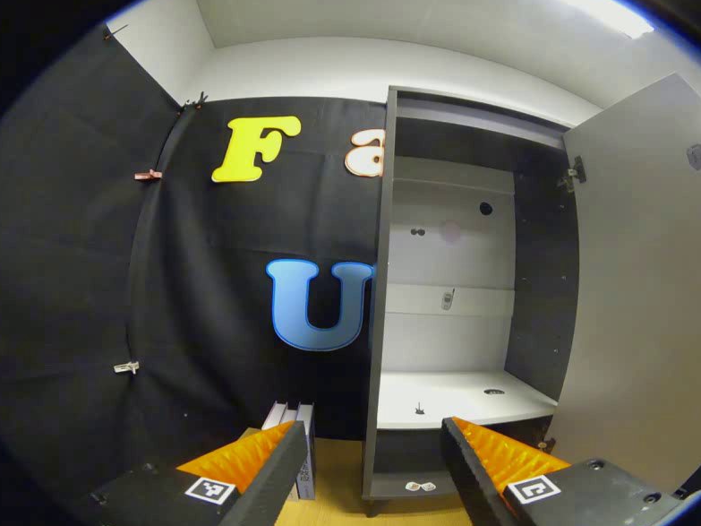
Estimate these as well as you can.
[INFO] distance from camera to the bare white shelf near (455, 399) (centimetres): 46.0
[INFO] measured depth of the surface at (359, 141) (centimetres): 90.2
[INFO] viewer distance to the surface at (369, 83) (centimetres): 94.3
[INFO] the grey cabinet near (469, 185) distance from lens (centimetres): 68.2
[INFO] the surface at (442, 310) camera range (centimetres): 64.2
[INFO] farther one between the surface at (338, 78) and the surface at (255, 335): surface at (338, 78)
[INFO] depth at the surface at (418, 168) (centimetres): 69.5
